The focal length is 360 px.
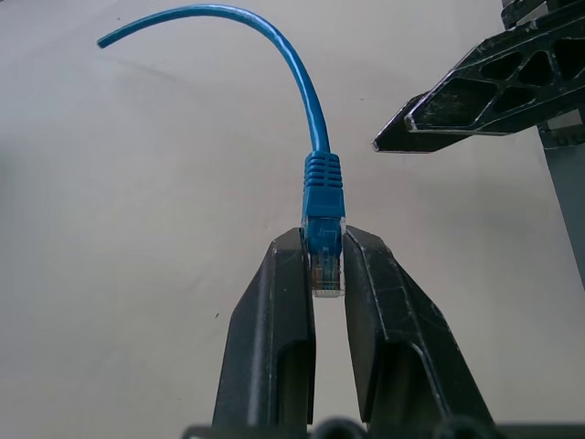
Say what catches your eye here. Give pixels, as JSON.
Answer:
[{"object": "blue cable", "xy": [324, 197]}]

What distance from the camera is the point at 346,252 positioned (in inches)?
3.42

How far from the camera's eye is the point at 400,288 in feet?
0.226

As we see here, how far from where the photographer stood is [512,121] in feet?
0.357

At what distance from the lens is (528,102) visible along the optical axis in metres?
0.105

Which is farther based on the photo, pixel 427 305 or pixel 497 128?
pixel 497 128

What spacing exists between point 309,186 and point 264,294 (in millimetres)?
43

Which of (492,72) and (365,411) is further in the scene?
(492,72)

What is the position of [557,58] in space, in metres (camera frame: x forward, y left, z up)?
(0.100, -0.075, 0.046)

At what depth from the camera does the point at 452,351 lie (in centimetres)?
6.1

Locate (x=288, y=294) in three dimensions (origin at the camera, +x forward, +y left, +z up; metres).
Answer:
(0.068, 0.001, -0.014)

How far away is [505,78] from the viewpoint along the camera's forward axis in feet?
0.345

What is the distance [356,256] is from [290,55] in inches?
3.10

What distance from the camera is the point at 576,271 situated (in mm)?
183

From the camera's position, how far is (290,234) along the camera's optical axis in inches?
3.61

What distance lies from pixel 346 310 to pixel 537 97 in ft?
0.278

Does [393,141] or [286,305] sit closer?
[286,305]
